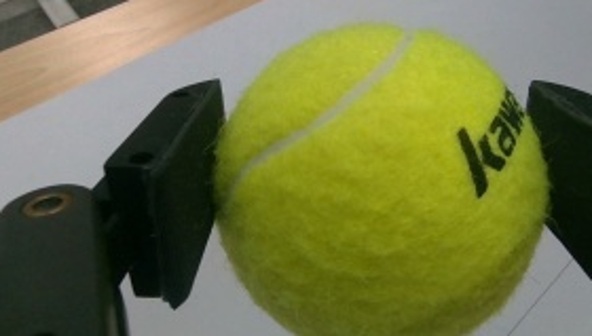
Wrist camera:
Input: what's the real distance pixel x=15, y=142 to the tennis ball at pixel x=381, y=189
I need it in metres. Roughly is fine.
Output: They're about 0.30 m apart.
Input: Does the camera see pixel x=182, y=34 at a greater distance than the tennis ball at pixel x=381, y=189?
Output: yes
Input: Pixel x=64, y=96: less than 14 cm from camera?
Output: no
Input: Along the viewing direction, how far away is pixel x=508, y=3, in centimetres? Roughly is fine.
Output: Roughly 38 cm from the viewpoint.
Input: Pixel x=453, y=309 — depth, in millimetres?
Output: Its depth is about 81 mm.
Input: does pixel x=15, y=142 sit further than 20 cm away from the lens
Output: yes
